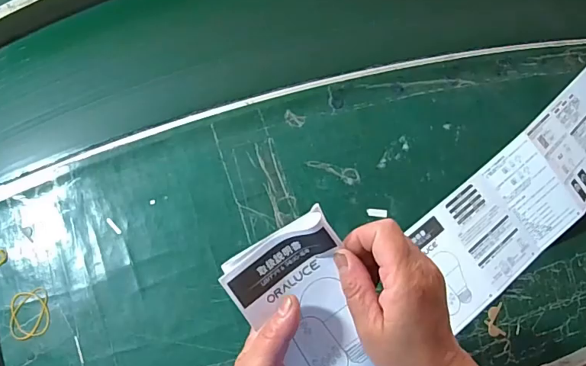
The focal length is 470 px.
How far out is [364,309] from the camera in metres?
0.284

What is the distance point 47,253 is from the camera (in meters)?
0.511

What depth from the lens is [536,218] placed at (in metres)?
0.520

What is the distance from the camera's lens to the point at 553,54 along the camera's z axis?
61.4cm

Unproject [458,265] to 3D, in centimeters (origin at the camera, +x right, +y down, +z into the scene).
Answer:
(19.0, 8.7, 50.5)

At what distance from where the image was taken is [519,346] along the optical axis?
0.479 metres

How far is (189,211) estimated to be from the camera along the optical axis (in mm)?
527

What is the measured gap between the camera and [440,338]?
0.276m

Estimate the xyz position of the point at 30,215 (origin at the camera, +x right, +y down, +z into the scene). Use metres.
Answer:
(-0.329, 0.030, 0.526)

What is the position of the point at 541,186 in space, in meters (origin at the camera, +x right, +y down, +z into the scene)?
(0.306, -0.009, 0.519)

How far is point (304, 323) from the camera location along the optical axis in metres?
0.299

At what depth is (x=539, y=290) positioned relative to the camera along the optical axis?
499 mm

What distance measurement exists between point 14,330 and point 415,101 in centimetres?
57.4

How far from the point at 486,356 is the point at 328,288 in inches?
11.43
